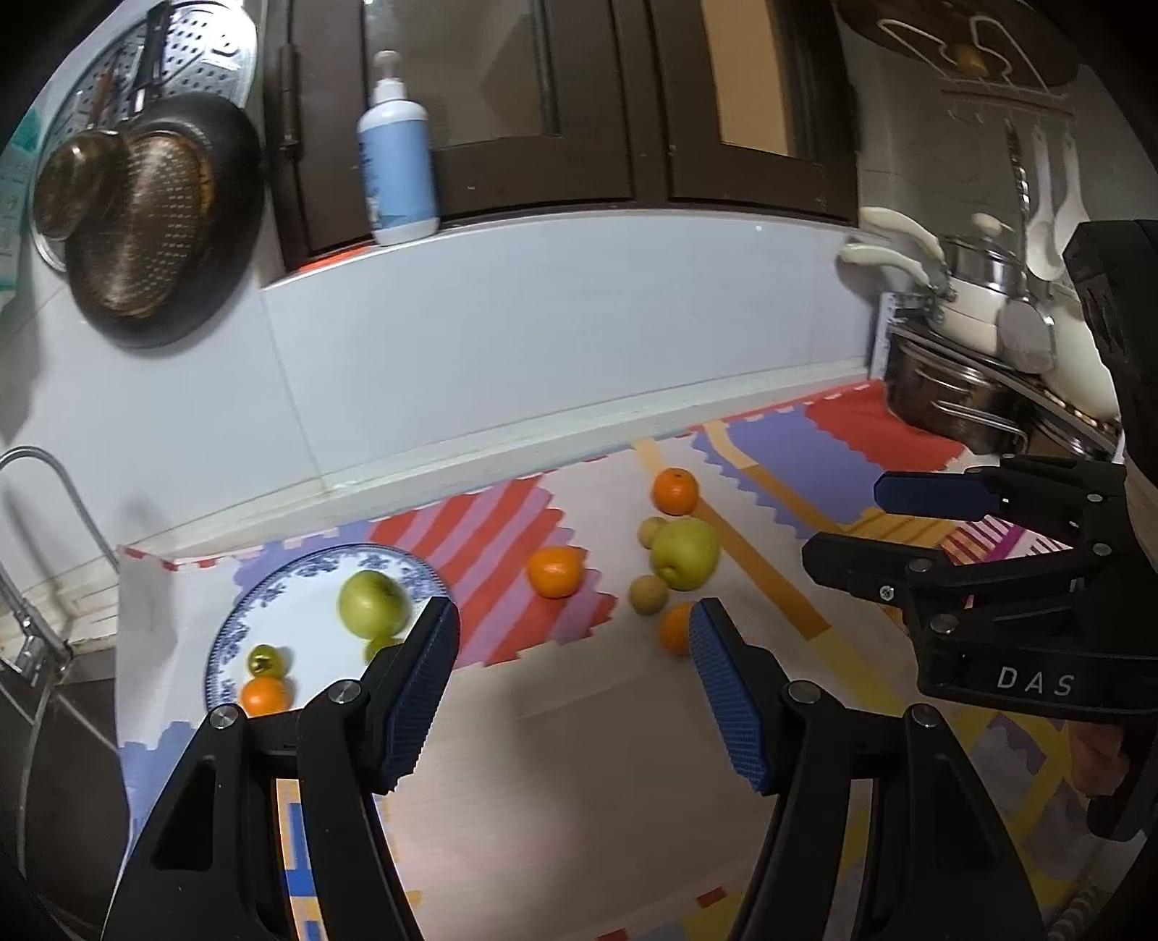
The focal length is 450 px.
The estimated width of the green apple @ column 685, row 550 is 5 centimetres.
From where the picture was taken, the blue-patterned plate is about 30 centimetres away.
